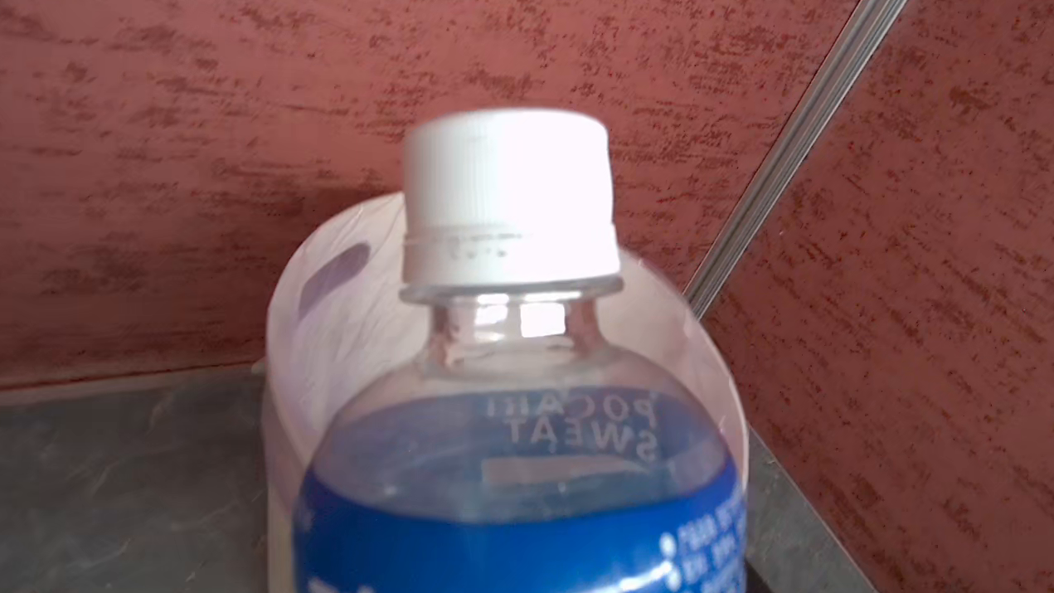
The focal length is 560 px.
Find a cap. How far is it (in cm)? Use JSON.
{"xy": [507, 174], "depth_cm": 7.4}
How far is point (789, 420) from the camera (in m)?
0.80
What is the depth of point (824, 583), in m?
0.63
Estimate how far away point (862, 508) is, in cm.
71.6
